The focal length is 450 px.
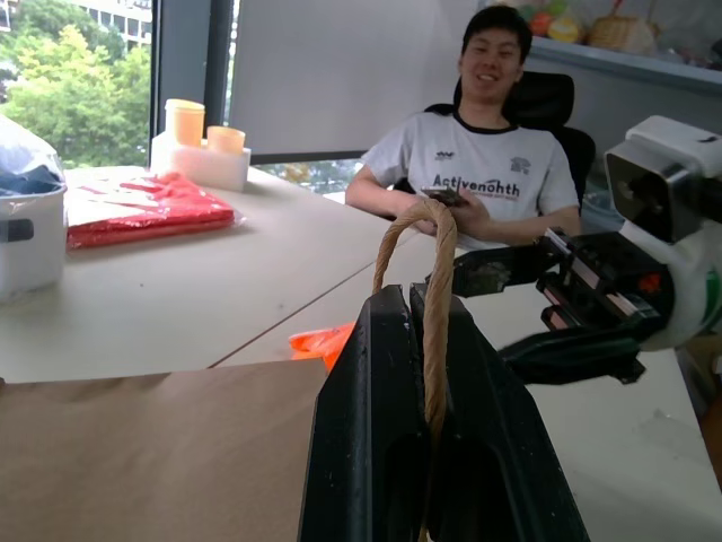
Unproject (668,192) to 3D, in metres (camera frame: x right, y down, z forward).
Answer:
(0.134, -0.035, 0.191)

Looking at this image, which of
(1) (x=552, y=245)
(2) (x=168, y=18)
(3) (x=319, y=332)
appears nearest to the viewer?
(1) (x=552, y=245)

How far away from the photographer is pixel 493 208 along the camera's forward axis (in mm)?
1018

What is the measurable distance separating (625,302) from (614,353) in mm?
27

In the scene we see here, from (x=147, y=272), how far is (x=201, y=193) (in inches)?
8.41

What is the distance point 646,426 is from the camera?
1.331ft

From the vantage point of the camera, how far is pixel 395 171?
107.2 centimetres

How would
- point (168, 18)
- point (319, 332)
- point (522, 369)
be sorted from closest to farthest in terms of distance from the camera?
point (522, 369), point (319, 332), point (168, 18)

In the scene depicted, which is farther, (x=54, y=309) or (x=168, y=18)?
(x=168, y=18)

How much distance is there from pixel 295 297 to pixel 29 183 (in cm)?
25.2

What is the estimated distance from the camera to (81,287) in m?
0.40

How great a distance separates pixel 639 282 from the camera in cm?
20.1

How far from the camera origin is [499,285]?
0.23 m

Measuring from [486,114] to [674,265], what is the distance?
891 millimetres

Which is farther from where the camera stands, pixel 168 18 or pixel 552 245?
pixel 168 18

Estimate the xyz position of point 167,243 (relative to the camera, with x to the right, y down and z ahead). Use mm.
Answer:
(-225, -34, 519)

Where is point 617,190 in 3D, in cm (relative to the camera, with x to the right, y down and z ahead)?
(13.0, -4.1, 22.2)

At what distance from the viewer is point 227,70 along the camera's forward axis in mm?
1023

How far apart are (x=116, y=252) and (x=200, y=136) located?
0.32 metres

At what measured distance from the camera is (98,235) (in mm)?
464

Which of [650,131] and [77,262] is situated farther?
[77,262]

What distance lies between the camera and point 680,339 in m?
0.22

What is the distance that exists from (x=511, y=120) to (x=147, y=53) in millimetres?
886
